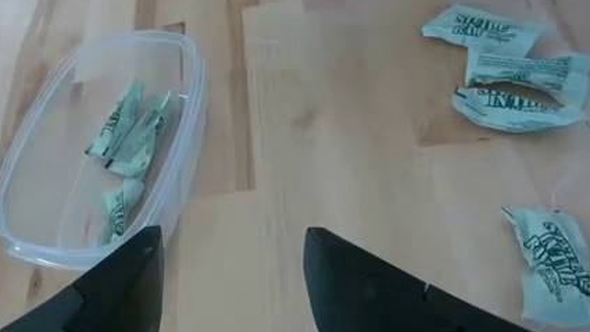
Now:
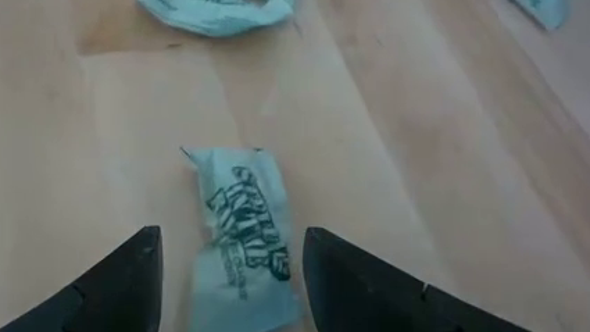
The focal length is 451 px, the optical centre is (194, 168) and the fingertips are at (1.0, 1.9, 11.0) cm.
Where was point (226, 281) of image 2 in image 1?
[547, 290]
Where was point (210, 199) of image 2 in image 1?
[526, 241]
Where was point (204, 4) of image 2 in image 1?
[509, 112]
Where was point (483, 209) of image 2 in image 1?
out of view
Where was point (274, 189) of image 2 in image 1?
[575, 238]
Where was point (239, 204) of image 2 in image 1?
[551, 246]
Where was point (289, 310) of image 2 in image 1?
out of view
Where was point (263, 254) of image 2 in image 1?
[572, 277]
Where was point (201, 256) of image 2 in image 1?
[525, 274]
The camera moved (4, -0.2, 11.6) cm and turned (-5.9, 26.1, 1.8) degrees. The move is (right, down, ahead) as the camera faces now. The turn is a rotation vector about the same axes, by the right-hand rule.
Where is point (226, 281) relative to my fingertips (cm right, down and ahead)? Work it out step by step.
Match in image 1: (547, 290)
Lens distortion: small
Corrected for the turn = (547, 290) rotated by (5.9, -26.1, -1.8) degrees = (288, 216)
Shift in y = 216 - 281 = -65 px
Pixels from centre = 216 - 168 = 48 px
Depth = (focal length × move down - pixels from centre × move ahead) / shift = (451 × (-0.2) - 48 × 11.6) / (-65) = (-90.2 - 556.8) / (-65) = -647 / (-65) = 10.0 cm
Right of the camera = (x - centre x) × depth / focal length = (226 - 194) × 10.0 / 451 = 0.7 cm
Down from the camera = (y - centre y) × depth / focal length = (281 - 168) × 10.0 / 451 = 2.5 cm
From the fingertips = (right, down, depth) - fingertips = (0.7, 2.5, 10.0) - (1.0, 1.9, 11.0) = (-0.3, 0.6, -1.0) cm
Would the fingertips close on that exact spot? yes
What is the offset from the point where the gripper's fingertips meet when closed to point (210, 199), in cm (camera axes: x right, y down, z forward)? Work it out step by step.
Match in image 1: (526, 241)
Lens distortion: small
Corrected for the turn = (526, 241) rotated by (5.9, -26.1, -1.8) degrees = (275, 179)
Shift in x = 275 - 210 = 65 px
Pixels from centre = 275 - 194 = 81 px
Depth = (focal length × move right - pixels from centre × move ahead) / shift = (451 × 4 - 81 × 11.6) / 65 = (1804 - 939.6) / 65 = 864.4 / 65 = 13.3 cm
Right of the camera = (x - centre x) × depth / focal length = (210 - 194) × 13.3 / 451 = 0.5 cm
Down from the camera = (y - centre y) × depth / focal length = (199 - 168) × 13.3 / 451 = 0.9 cm
From the fingertips = (right, down, depth) - fingertips = (0.5, 0.9, 13.3) - (1.0, 1.9, 11.0) = (-0.5, -1.0, 2.3) cm
Would the fingertips close on that exact spot? no
